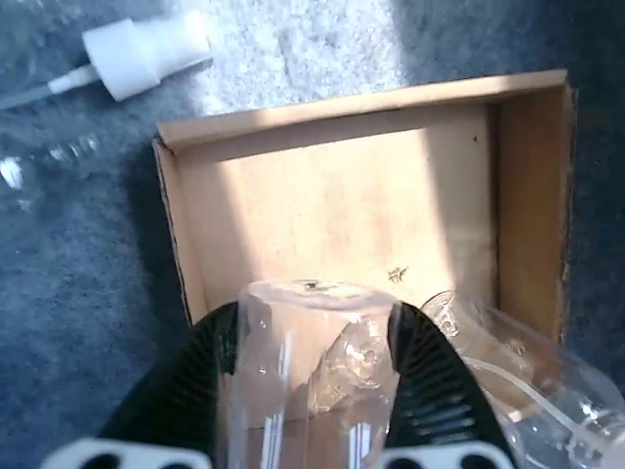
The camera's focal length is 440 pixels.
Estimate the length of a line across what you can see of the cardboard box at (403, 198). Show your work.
Physical span ≈ 15.8 cm
Endpoints: (162, 190), (569, 205)
Apparent span = √((569 − 162)² + (205 − 190)²) = 407 px
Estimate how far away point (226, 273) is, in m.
0.189
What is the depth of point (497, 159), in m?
0.209
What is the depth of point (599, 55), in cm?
21.4
